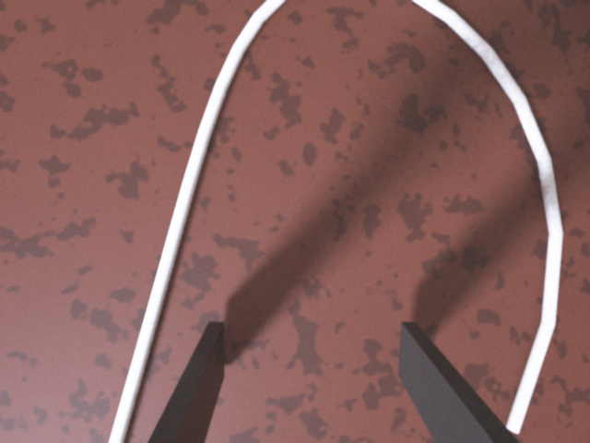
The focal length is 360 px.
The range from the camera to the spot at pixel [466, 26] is 5.4 inches.
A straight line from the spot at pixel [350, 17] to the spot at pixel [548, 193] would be 4.0 inches long.
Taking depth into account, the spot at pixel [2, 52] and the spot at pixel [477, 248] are 7.4 inches apart.
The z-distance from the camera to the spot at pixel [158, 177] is 5.1 inches.
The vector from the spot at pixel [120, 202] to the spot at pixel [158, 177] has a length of 0.6 inches.
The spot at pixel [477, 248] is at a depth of 5.4 inches.
